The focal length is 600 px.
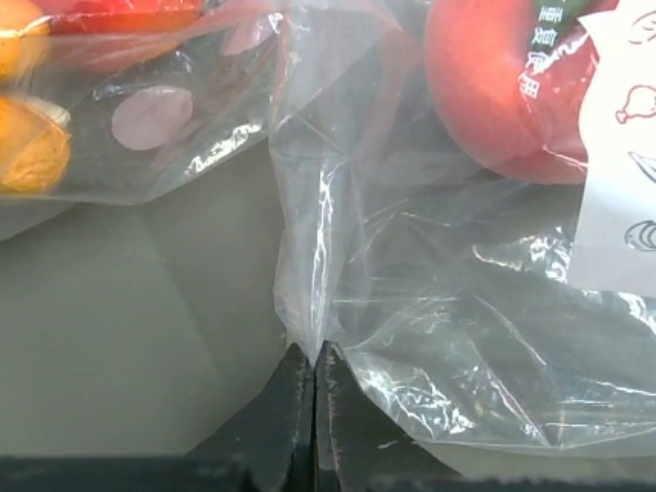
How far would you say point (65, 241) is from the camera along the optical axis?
0.526ft

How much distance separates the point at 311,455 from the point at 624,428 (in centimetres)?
11.3

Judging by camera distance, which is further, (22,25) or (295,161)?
(295,161)

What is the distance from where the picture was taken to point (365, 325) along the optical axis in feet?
0.52

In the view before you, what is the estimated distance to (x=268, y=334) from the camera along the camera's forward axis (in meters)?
0.16

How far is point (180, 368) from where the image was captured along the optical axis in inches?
5.90

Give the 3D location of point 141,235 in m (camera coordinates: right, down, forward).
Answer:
(-0.052, -0.003, 0.165)

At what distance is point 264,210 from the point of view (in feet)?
0.57

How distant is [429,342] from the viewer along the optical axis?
0.522ft

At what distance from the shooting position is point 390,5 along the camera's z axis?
15.5 cm

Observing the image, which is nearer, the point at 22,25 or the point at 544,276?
the point at 22,25

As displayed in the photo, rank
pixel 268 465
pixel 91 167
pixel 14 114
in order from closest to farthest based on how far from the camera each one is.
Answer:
1. pixel 268 465
2. pixel 14 114
3. pixel 91 167

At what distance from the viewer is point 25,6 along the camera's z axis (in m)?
0.13

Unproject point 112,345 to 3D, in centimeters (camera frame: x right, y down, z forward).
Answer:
(-5.5, 2.5, 15.0)

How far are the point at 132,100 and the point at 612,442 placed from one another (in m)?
0.15

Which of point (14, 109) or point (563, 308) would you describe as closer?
point (14, 109)

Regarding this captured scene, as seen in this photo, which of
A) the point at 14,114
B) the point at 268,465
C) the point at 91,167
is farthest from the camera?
the point at 91,167

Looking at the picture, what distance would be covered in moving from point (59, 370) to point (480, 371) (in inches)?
4.27

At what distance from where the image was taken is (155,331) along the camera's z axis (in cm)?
15.3

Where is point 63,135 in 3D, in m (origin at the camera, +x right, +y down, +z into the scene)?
(-0.061, -0.025, 0.137)

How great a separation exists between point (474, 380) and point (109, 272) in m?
0.10
